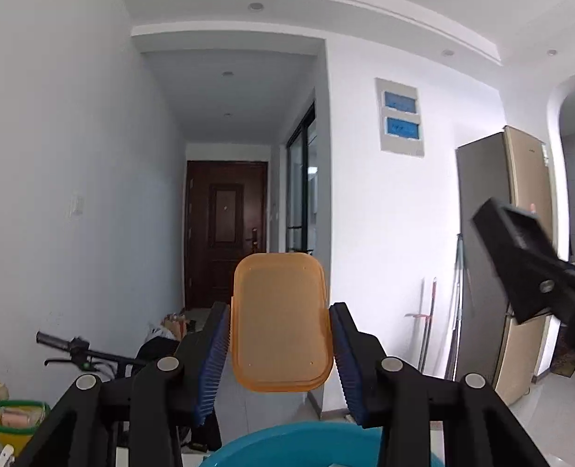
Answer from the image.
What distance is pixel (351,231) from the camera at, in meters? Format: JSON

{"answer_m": 1.55}

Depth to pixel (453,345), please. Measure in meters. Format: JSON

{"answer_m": 1.64}

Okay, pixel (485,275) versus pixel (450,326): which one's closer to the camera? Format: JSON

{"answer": "pixel (485,275)"}

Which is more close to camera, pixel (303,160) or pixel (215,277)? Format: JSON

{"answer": "pixel (303,160)"}

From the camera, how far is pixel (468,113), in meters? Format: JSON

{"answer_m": 1.74}

